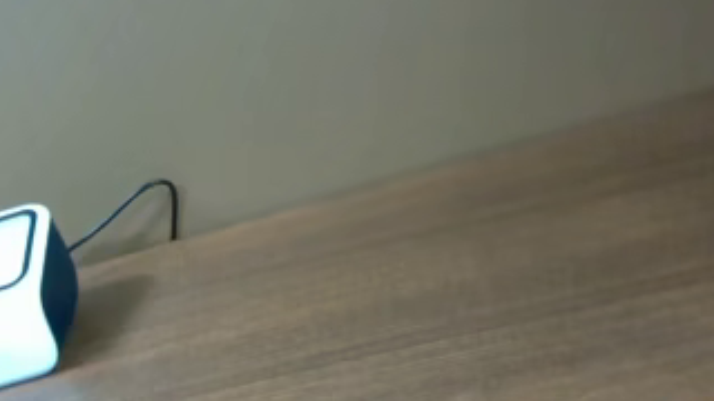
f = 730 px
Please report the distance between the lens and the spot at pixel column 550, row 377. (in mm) 371
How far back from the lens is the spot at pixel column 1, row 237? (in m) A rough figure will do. 0.53
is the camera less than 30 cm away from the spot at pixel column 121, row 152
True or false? False
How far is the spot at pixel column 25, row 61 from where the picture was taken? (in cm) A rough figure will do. 57
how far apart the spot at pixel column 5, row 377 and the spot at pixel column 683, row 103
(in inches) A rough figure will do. 22
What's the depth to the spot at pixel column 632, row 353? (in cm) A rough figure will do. 37
